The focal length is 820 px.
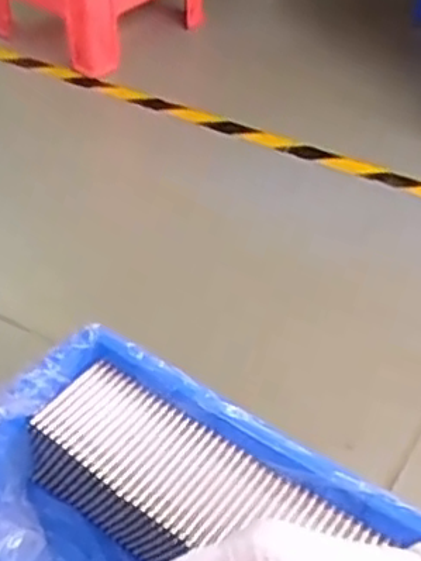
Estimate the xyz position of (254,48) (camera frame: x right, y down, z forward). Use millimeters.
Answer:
(92, -496, 1846)

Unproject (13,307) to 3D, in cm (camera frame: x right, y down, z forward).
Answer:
(-40.2, 5.7, 165.8)

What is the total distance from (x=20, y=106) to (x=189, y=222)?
41.5cm

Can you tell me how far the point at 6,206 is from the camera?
5.341 feet

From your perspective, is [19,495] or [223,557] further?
[19,495]

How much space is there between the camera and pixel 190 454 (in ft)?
2.19

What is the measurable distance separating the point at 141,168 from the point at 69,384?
2.976 ft

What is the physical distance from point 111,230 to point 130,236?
4.0 centimetres

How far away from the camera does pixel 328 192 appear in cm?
144.7

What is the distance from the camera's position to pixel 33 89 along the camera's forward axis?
163.5cm

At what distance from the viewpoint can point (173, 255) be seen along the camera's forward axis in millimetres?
1585

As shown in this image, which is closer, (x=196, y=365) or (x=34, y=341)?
(x=34, y=341)

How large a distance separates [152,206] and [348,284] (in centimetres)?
39.3

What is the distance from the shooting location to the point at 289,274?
5.012 ft

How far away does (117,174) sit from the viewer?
5.218ft

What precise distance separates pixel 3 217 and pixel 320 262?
2.065 ft

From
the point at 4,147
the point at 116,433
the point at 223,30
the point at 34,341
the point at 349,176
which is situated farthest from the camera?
the point at 223,30

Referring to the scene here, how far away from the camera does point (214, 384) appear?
1653 mm

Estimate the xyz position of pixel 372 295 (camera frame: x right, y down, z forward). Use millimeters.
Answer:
(287, 29, 1477)

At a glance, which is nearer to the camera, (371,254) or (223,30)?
(371,254)

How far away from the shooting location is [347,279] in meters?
1.48

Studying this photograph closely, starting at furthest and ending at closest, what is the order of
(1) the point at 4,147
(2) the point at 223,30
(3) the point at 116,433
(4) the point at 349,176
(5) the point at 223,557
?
1. (2) the point at 223,30
2. (1) the point at 4,147
3. (4) the point at 349,176
4. (3) the point at 116,433
5. (5) the point at 223,557

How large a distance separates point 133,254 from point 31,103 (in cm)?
35.4
